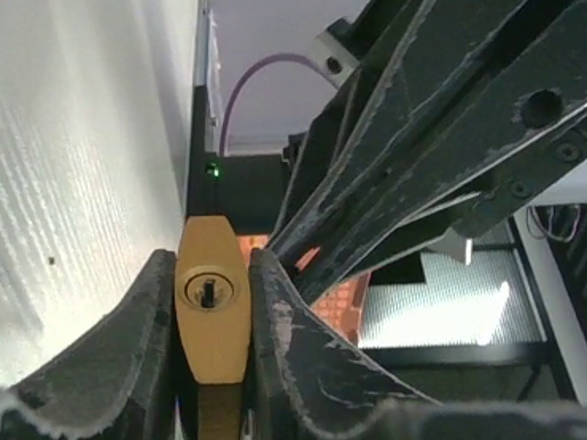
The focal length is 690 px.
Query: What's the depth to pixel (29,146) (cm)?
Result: 15.9cm.
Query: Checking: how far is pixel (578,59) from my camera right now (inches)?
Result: 5.9in.
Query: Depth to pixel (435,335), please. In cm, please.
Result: 454.4cm.
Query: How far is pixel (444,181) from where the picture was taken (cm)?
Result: 15.6cm.
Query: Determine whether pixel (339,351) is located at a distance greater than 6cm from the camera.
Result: Yes.
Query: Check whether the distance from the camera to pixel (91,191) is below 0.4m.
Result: Yes.
